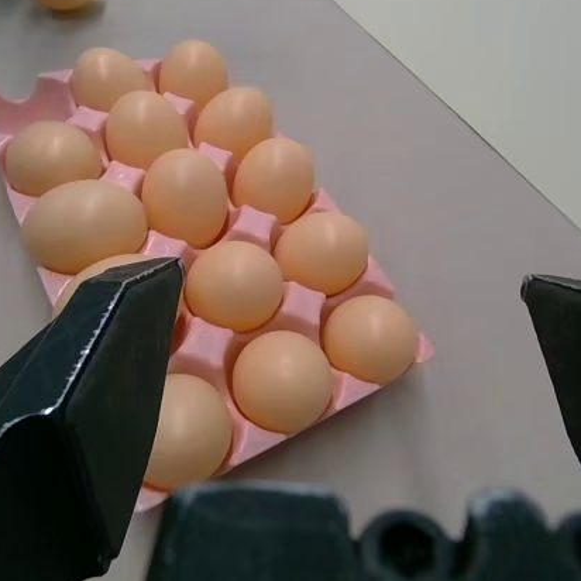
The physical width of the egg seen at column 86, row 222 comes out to 4.8 cm.
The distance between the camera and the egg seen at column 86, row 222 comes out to 21.9 cm.
